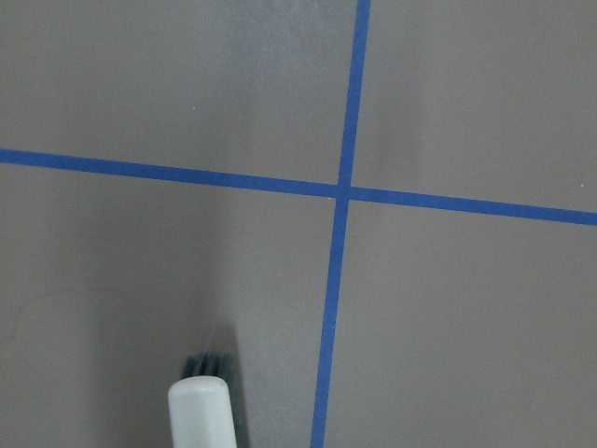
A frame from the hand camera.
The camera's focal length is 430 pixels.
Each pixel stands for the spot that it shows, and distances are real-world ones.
### From the spot at pixel (206, 126), how far is the spot at pixel (257, 122)? Roughly is fine. Say it as you would aloud.
four centimetres

### I'd like the distance from the camera to the spot at pixel (206, 126). Roughly is fine. Say it as you would aloud.
thirty-one centimetres

### distance the spot at pixel (346, 384) and the spot at pixel (29, 354)
Roughly is fine. Say it as you would aloud.
twenty-three centimetres

### Range to the spot at pixel (29, 354)? Roughly is fine. Say it as you would aloud.
thirty-one centimetres

